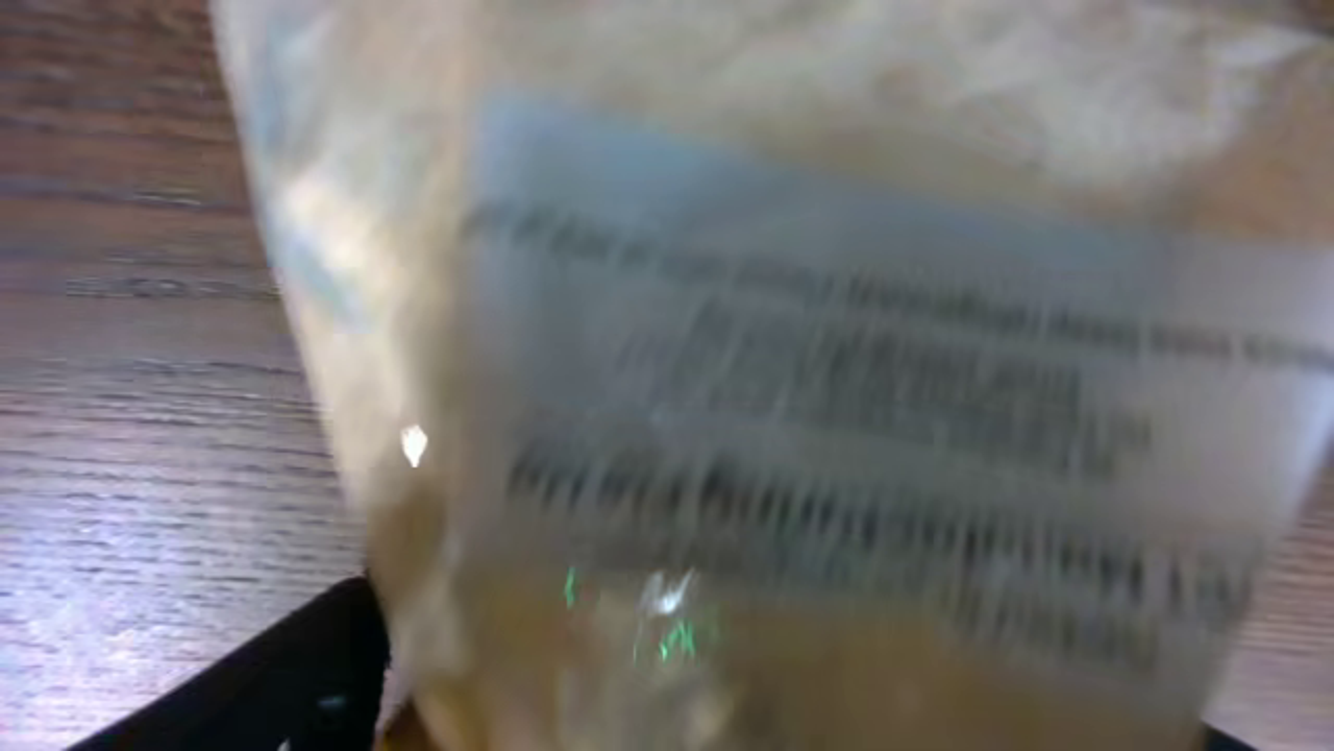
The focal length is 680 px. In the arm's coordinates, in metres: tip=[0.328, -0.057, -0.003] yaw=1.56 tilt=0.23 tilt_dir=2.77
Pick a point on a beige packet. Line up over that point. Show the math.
Beige packet: at (813, 313)
Spot straight below the gripper: (658, 593)
Offset right in the picture ≈ 0.022 m
Offset up in the picture ≈ 0.041 m
Picture right, in the arm's axes = (cos(yaw), sin(yaw)) = (cos(1.56), sin(1.56)) = (0.011, 1.000)
Picture up, in the arm's axes = (-sin(yaw), cos(yaw)) = (-1.000, 0.011)
Move = offset right · picture right + offset up · picture up = 0.022 · (0.011, 1.000) + 0.041 · (-1.000, 0.011) = (-0.041, 0.022) m
New position = tip + move = (0.328, -0.057) + (-0.041, 0.022) = (0.287, -0.035) m
Length of the move = √((-0.041)² + 0.022²) = 0.047 m
Already lined up (within 0.02 m)? 0.047 ≥ 0.02, so no
